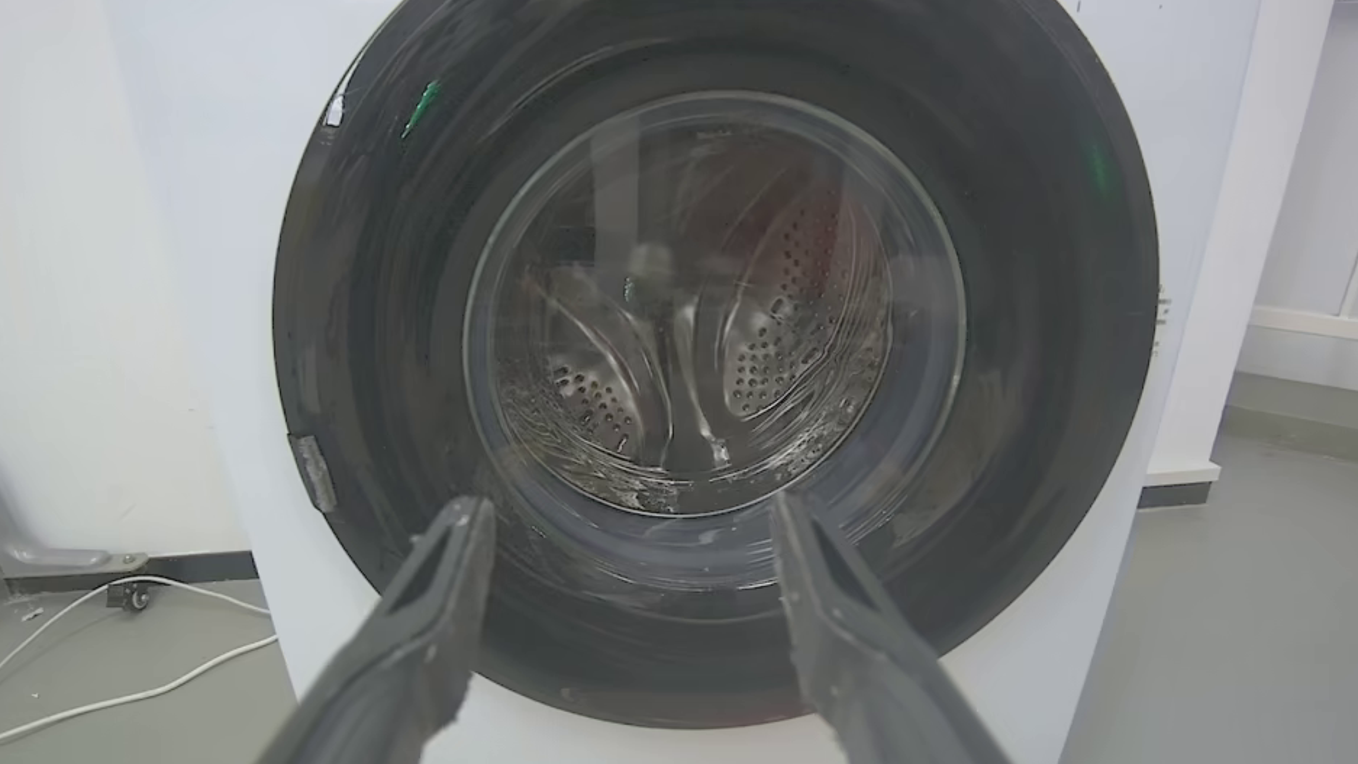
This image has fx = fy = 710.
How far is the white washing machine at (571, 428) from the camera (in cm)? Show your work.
True size ≈ 60.7 cm
Edge pixels: (218, 428), (1154, 428)
Size in the image = 1154 - 218 = 936 px
Depth = focal length · true size / size in the image = 710 · 60.7 / 936 = 46.0 cm
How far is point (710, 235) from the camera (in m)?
0.445
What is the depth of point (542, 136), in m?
0.375
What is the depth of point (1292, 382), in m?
1.425
